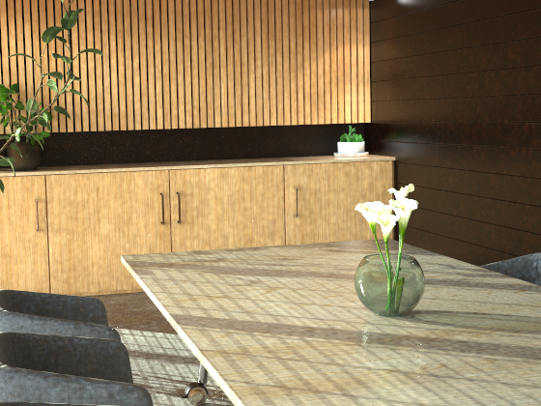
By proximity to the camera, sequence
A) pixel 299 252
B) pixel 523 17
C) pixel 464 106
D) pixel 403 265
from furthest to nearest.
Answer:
pixel 464 106
pixel 523 17
pixel 299 252
pixel 403 265

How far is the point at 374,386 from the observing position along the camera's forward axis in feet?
9.05

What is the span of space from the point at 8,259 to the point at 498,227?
15.0ft

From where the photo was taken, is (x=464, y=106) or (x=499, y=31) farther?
(x=464, y=106)

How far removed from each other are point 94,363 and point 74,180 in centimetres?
494

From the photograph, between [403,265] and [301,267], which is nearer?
[403,265]

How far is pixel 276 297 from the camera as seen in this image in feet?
13.3

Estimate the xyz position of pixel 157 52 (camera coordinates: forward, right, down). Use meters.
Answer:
(9.08, -1.20, -1.61)

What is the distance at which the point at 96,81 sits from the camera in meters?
8.95

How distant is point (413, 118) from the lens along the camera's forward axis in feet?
29.1

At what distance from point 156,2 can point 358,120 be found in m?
2.65

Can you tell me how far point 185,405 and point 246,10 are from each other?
17.3 ft

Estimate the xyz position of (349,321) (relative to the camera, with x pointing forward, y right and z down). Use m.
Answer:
(3.59, 0.32, 0.49)

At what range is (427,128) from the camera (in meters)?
8.60

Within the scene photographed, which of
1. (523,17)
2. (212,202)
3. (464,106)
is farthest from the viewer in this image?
(212,202)

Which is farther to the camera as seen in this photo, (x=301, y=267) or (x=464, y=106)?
(x=464, y=106)

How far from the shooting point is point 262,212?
29.4 feet

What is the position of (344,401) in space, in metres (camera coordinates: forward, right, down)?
(2.62, 0.22, 0.60)

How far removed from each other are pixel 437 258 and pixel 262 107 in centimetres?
496

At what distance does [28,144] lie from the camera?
8.34 metres

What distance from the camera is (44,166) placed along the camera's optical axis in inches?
355

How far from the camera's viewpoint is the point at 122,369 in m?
3.68

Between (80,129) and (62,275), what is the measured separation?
62.3 inches
